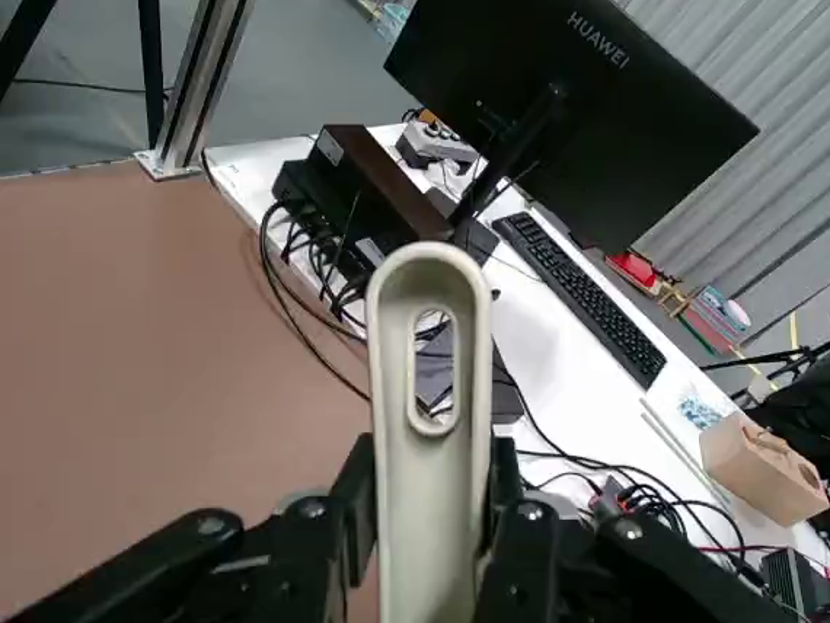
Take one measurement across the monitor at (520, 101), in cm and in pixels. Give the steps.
True size ~ 51.9 cm
Edges: (413, 7), (656, 220)
Apparent size = sqrt((656 - 413)**2 + (220 - 7)**2) = 323 px
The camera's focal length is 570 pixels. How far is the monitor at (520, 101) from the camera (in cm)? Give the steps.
Depth = focal length * true size / apparent size = 570 * 51.9 / 323 = 91.6 cm
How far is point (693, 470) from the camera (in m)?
0.974
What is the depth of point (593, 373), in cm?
100.3
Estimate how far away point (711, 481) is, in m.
0.982
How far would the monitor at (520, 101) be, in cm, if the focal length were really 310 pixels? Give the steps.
Depth = focal length * true size / apparent size = 310 * 51.9 / 323 = 49.8 cm
